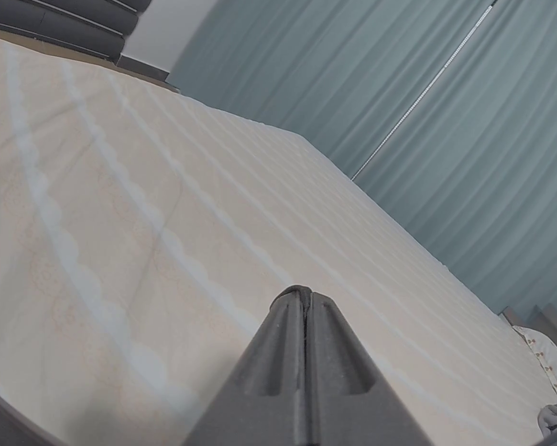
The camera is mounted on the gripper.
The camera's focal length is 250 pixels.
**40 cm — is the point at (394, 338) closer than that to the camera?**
yes

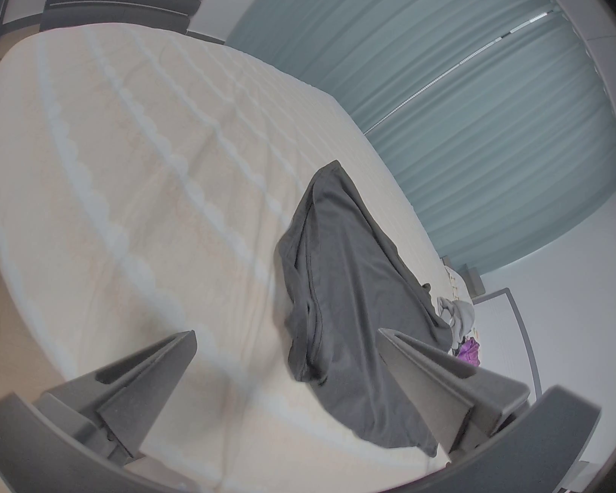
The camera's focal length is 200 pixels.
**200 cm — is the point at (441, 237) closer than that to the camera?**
yes

